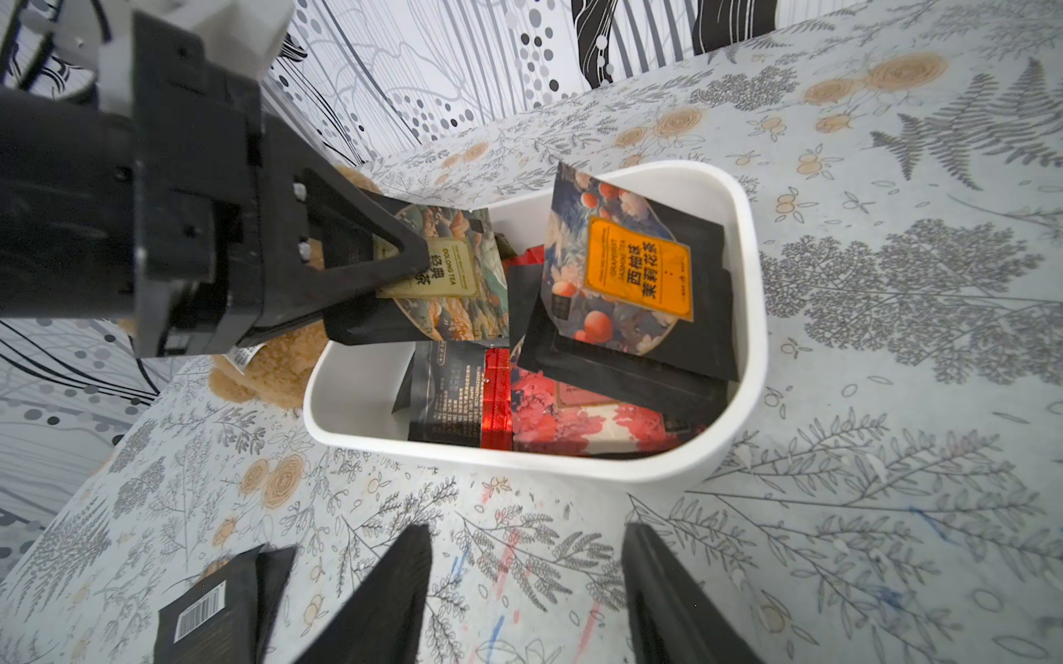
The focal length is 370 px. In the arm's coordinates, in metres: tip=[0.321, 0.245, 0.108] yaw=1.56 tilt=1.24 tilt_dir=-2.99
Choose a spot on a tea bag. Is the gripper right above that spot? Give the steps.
Tea bag: at (454, 269)
Spot straight below the gripper: (619, 604)
Offset right in the picture ≈ -0.042 m
Offset up in the picture ≈ 0.125 m
Picture right, in the arm's axes = (cos(yaw), sin(yaw)) = (cos(1.56), sin(1.56)) = (0.011, 1.000)
Picture up, in the arm's axes = (-sin(yaw), cos(yaw)) = (-1.000, 0.011)
Move = offset right × picture right + offset up × picture up = -0.042 × (0.011, 1.000) + 0.125 × (-1.000, 0.011) = (-0.125, -0.041) m
New position = tip + move = (0.321, 0.245) + (-0.125, -0.041) = (0.196, 0.204) m
Length of the move = √((-0.125)² + (-0.041)²) = 0.132 m
Lined up (within 0.02 m)? 0.132 ≥ 0.02, so no
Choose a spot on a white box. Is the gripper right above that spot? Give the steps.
White box: at (749, 322)
Spot straight below the gripper: (619, 604)
Offset right in the picture ≈ 0.074 m
Offset up in the picture ≈ 0.065 m
Picture right, in the arm's axes = (cos(yaw), sin(yaw)) = (cos(1.56), sin(1.56)) = (0.011, 1.000)
Picture up, in the arm's axes = (-sin(yaw), cos(yaw)) = (-1.000, 0.011)
Move = offset right × picture right + offset up × picture up = 0.074 × (0.011, 1.000) + 0.065 × (-1.000, 0.011) = (-0.064, 0.075) m
New position = tip + move = (0.321, 0.245) + (-0.064, 0.075) = (0.257, 0.320) m
Length of the move = √((-0.064)² + 0.075²) = 0.099 m
Lined up (within 0.02 m)? 0.099 ≥ 0.02, so no
